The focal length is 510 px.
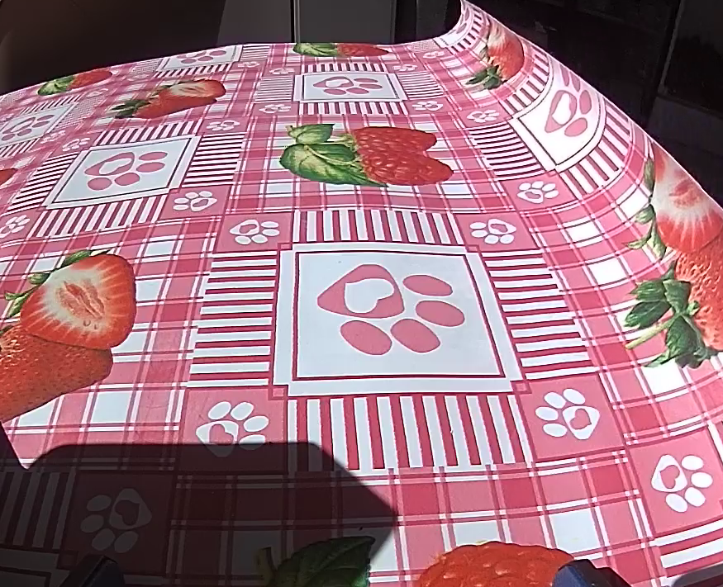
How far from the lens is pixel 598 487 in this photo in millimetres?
134

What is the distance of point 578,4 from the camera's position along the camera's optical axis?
1576 millimetres

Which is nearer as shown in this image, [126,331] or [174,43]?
[126,331]

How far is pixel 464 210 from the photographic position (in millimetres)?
247

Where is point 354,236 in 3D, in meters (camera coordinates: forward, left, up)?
(0.224, 0.003, 0.025)

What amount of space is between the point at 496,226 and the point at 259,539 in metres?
0.18

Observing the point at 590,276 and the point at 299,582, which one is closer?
the point at 299,582

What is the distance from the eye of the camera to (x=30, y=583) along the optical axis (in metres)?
0.10

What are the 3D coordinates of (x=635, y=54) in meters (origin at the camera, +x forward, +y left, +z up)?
(1.733, -1.112, 1.057)

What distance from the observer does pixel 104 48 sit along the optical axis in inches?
23.47

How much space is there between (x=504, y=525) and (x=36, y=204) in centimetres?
28.4

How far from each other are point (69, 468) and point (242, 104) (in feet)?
0.98

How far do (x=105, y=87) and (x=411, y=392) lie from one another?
439 millimetres

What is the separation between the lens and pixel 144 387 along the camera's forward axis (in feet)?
0.51

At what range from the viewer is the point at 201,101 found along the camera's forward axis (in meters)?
0.37

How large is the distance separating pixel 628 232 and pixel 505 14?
1.63 metres

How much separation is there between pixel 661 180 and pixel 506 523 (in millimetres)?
166

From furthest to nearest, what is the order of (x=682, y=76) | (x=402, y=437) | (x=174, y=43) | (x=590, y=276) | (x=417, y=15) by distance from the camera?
(x=682, y=76) > (x=417, y=15) > (x=174, y=43) > (x=590, y=276) > (x=402, y=437)

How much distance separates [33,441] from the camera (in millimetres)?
138

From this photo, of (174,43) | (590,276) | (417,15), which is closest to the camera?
(590,276)

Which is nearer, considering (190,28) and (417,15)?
(190,28)

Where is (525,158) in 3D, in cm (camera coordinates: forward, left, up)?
(28.1, -9.4, 8.2)

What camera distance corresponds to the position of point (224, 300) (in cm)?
18.9
